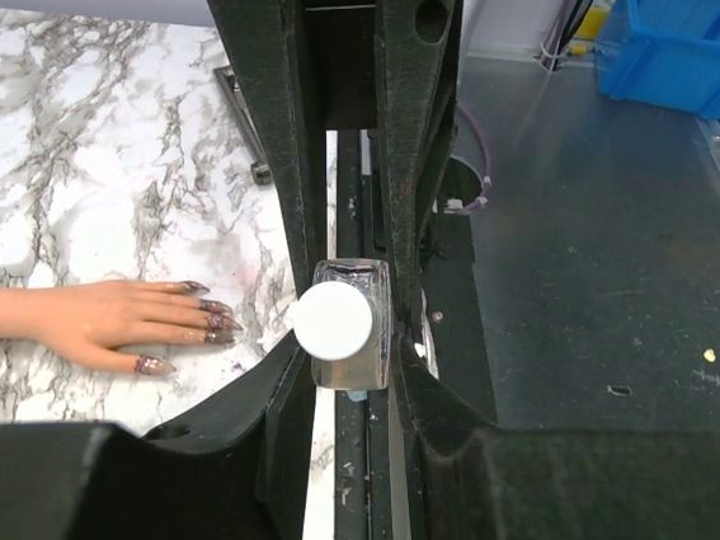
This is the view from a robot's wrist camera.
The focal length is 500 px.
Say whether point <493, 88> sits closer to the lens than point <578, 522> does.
no
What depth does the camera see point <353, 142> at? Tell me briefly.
Estimated at 0.64 meters.
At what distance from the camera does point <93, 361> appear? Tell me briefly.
I'd say 0.44 meters.
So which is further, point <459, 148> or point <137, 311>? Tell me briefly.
Point <459, 148>, by depth.
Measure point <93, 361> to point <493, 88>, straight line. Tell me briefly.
Estimated: 0.62 meters.
